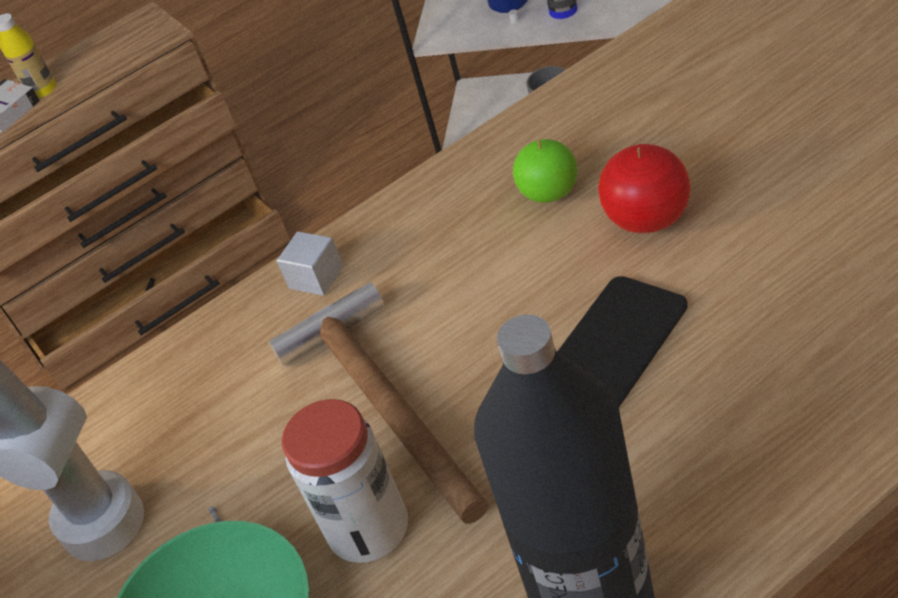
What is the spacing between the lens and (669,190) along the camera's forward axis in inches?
43.07

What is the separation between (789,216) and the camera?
112.2 cm

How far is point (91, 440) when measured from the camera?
111.9 centimetres

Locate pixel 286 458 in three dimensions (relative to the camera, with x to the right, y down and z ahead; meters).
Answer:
(-0.120, 0.118, 0.906)

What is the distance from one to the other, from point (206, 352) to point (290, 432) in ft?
0.967

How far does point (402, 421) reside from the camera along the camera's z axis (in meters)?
1.022

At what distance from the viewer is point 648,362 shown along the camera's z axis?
103.5 cm

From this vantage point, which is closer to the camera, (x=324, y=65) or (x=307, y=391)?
(x=307, y=391)

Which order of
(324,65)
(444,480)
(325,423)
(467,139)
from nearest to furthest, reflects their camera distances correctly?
(325,423) < (444,480) < (467,139) < (324,65)

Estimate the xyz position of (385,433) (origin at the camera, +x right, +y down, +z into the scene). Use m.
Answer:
(-0.054, 0.116, 1.050)

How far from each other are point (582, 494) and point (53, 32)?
273.4 cm

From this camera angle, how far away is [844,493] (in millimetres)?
915

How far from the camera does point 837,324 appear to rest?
1.025 meters

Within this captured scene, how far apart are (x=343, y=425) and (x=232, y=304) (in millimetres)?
352

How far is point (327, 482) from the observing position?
882mm

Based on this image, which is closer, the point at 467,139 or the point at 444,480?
the point at 444,480

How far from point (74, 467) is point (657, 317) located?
0.502m

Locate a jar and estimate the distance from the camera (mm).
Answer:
[344, 480], 883 mm

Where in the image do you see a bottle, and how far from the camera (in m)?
(560, 472), 0.696 m
